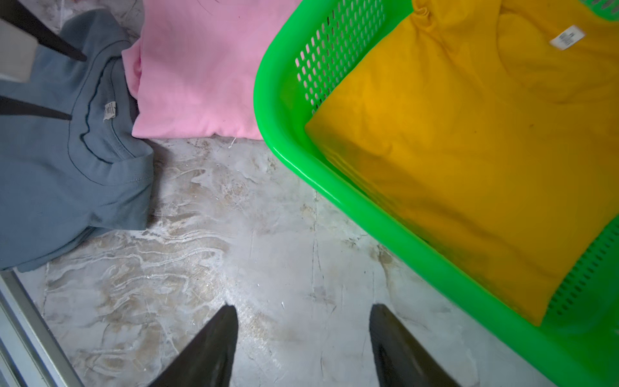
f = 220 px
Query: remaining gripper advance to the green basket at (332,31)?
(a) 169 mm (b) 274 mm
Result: (a)
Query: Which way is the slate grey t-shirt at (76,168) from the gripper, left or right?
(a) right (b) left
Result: (b)
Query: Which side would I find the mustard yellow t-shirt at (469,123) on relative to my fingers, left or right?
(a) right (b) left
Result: (a)
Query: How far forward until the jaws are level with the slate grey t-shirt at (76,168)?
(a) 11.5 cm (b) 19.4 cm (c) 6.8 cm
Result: (b)
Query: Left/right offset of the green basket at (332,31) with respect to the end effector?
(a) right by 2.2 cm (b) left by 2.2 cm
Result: (a)
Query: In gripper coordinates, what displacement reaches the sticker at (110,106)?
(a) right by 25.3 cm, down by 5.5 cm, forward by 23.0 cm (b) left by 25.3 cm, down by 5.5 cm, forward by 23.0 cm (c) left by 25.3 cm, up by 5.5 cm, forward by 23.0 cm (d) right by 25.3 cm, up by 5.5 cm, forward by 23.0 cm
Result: (c)
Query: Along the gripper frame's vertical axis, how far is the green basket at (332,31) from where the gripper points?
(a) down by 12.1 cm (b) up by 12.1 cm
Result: (b)
